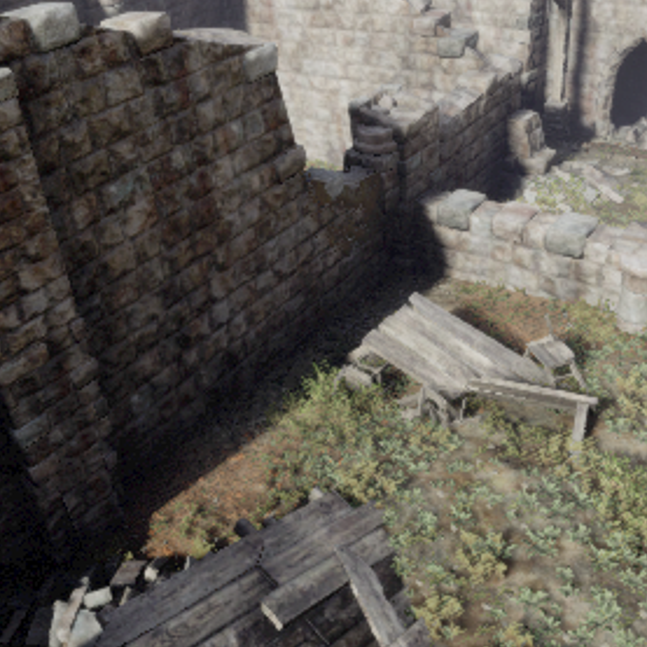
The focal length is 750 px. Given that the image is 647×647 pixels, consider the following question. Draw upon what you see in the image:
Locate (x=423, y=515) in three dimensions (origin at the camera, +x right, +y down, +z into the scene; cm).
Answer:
(131, 257, 1079)

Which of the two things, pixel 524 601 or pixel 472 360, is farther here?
pixel 472 360

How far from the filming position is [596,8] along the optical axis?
70.9 ft

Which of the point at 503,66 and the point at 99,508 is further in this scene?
the point at 503,66

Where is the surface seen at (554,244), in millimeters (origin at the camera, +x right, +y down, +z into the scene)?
(4222, -1557, 14382)

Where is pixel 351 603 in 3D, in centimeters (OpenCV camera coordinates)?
(27, 328, 933)

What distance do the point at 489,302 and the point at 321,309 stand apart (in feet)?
11.0

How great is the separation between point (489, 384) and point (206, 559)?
5.42 meters

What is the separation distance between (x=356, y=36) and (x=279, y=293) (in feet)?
33.3

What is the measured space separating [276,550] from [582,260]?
8181 mm

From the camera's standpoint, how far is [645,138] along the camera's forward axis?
24255 millimetres

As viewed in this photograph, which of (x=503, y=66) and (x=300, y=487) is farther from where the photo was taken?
(x=503, y=66)

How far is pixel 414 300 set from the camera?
13649 millimetres

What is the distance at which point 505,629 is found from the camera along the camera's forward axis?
9308 millimetres

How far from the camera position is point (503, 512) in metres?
10.8

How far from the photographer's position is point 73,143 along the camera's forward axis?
9058 mm

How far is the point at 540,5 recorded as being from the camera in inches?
870

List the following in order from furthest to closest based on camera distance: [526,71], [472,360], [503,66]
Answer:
[526,71], [503,66], [472,360]

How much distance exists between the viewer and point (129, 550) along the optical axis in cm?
1082

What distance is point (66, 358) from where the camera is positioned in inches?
377

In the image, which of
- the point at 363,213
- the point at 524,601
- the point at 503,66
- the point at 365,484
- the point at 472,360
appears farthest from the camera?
the point at 503,66

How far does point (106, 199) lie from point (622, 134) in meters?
18.7

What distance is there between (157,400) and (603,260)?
833cm
